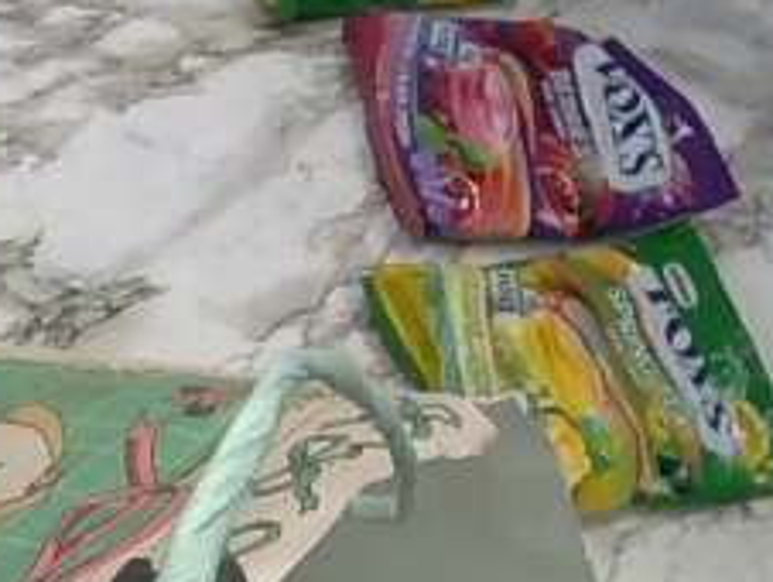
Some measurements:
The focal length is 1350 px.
is the purple packet located at (535, 128) thinner than 7.6 cm across
True or false?

false

Tell me how far it is between the purple packet located at (535, 128) and the green packet located at (624, 340). I need it in centimetres. Use a full sentence.

The Euclidean distance from the purple packet located at (535, 128) to the green packet located at (624, 340) measures 11.6 cm.

